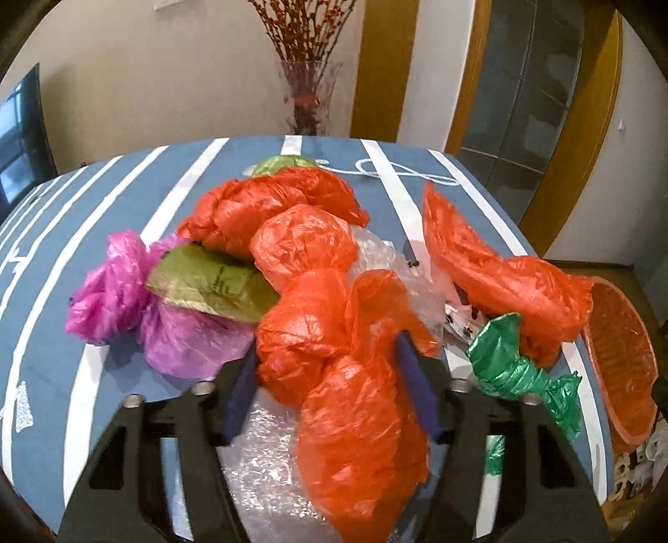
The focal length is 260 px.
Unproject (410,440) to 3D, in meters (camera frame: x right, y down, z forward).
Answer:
(0.029, 0.064, 0.082)

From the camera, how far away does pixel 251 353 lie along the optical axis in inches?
3.75

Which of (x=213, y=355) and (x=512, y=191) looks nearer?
(x=213, y=355)

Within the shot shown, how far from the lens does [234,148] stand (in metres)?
0.359

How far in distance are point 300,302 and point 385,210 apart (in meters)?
0.195

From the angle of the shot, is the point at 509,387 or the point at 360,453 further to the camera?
the point at 509,387

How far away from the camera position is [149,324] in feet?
0.375

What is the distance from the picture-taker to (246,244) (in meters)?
0.146

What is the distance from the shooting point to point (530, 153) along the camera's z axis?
3.440 ft

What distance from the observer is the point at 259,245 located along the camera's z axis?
12.8 centimetres

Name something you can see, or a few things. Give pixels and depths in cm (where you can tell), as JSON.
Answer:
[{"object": "pink bag", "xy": [112, 287], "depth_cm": 10.6}, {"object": "olive bag", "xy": [213, 284], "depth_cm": 12.9}, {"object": "green foil wrapper", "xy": [509, 367], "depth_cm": 12.0}, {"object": "blue striped table", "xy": [104, 200]}]

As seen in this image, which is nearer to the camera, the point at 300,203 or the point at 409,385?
the point at 409,385

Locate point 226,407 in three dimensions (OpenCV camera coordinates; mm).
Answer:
(-33, 41, 67)

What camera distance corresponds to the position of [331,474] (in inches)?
2.83

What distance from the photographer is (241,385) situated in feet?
0.258

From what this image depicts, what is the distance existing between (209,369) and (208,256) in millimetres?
68

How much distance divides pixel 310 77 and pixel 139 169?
354mm

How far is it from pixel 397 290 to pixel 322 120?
495 millimetres
